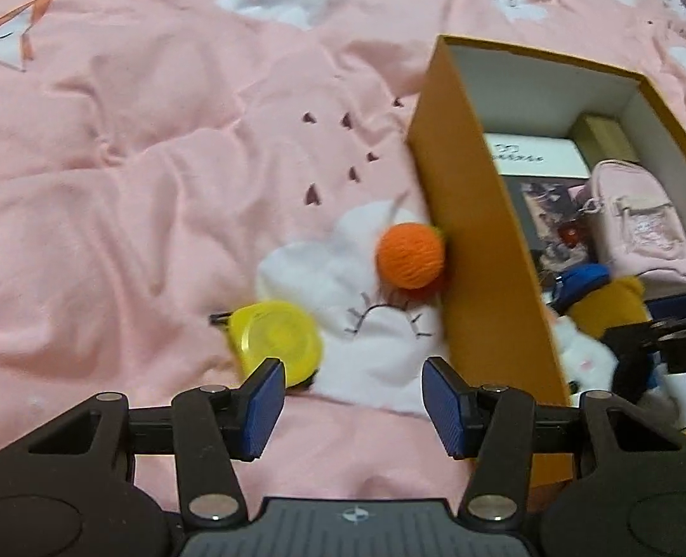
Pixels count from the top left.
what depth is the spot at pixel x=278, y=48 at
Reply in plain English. The spot at pixel x=278, y=48 is at a depth of 0.401m.
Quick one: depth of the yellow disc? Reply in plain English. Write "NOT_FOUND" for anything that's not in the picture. From the lens, the yellow disc is about 0.255m away.
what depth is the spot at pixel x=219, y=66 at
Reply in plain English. The distance from the camera to the spot at pixel x=219, y=66 is 0.355m.
